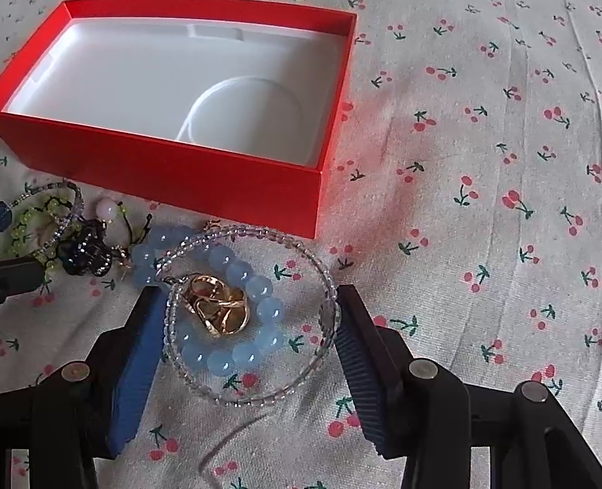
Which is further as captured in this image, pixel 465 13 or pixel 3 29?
pixel 3 29

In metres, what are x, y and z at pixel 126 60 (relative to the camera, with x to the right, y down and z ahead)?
(-0.092, -0.098, 0.179)

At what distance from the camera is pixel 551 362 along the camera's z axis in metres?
0.148

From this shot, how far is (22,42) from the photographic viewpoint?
24.1 centimetres

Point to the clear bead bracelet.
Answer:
(315, 269)

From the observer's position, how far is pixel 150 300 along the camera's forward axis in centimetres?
10.6

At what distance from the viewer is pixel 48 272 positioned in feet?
0.572

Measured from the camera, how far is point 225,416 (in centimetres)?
14.9

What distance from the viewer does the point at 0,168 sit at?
0.636 feet

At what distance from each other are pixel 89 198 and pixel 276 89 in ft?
0.382

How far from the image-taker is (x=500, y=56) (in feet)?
0.686

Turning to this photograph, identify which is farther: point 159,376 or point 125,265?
point 125,265

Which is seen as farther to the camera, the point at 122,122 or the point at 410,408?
the point at 122,122

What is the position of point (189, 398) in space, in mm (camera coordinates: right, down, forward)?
(-45, 66, 152)

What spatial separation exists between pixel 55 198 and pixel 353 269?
0.531ft

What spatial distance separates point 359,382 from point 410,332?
0.244ft

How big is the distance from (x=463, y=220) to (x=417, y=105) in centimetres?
7.4

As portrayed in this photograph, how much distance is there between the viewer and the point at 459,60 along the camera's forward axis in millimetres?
213
